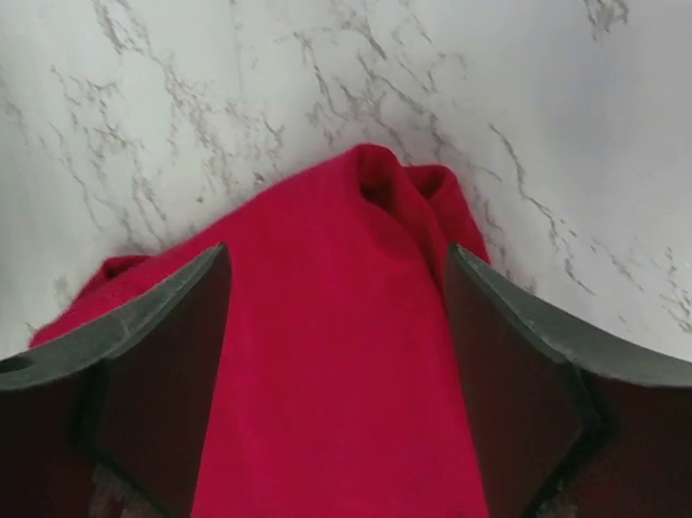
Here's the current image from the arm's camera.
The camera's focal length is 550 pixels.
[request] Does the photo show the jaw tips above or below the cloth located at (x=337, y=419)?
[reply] Above.
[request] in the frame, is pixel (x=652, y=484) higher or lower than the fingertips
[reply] Lower.
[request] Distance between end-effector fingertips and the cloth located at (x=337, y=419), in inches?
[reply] 4 in.
